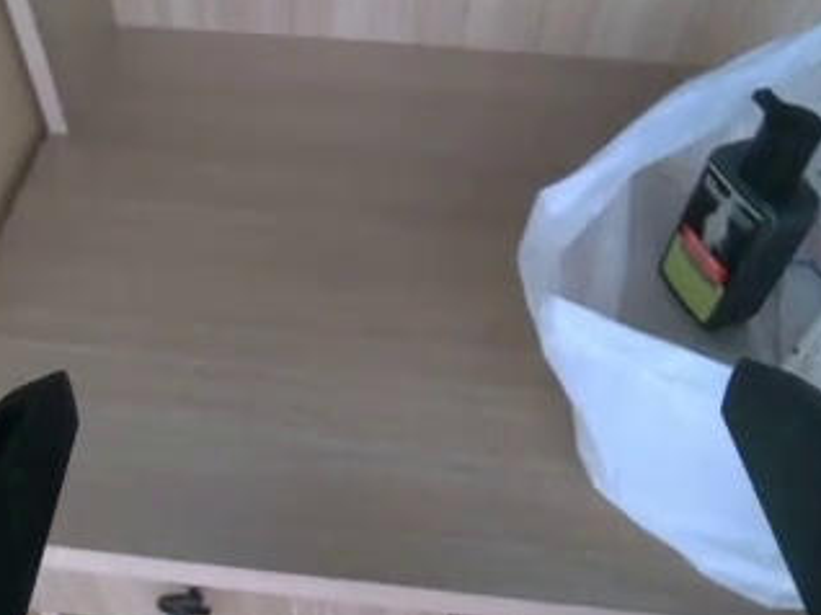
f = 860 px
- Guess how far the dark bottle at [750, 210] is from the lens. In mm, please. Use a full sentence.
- The distance from the camera to the dark bottle at [750, 210] is 462 mm.
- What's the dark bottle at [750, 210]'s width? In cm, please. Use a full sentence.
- Edge to edge, the dark bottle at [750, 210] spans 6.4 cm.
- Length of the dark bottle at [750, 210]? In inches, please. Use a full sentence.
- At full length, the dark bottle at [750, 210] measures close to 5.1 in.
